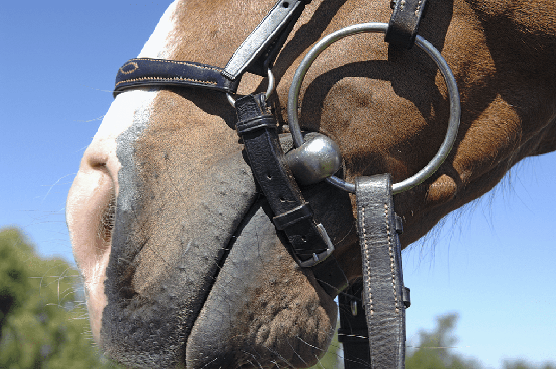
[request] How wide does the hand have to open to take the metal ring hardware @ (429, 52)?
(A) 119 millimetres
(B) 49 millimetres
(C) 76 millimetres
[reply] C
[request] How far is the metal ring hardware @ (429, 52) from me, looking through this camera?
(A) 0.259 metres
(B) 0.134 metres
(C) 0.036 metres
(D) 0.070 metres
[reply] A
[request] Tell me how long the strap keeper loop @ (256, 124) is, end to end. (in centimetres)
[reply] 1.8 centimetres
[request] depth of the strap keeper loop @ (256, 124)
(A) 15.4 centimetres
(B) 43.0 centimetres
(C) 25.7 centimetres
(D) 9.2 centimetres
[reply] C
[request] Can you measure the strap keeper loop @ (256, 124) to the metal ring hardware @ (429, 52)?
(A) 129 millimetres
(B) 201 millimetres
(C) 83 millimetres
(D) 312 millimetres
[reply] C
